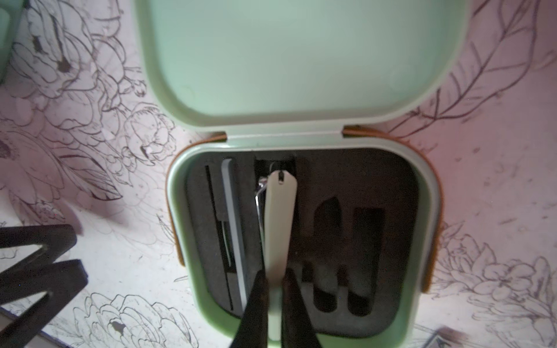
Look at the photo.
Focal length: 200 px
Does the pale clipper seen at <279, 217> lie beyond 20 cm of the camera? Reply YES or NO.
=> NO.
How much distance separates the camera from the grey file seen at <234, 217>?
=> ~9 cm.
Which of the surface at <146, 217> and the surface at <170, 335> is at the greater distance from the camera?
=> The surface at <170, 335>.
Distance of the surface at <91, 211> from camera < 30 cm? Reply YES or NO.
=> YES.
